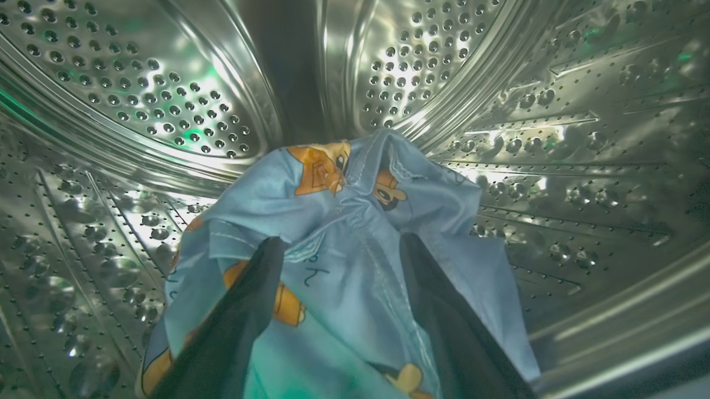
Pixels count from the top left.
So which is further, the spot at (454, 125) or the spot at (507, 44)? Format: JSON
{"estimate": "spot at (454, 125)"}
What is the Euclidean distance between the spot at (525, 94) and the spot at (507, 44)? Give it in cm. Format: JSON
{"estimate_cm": 5.0}
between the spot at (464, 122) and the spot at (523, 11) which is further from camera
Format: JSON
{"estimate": "spot at (464, 122)"}
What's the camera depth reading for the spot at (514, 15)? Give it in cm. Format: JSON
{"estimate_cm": 25.7}
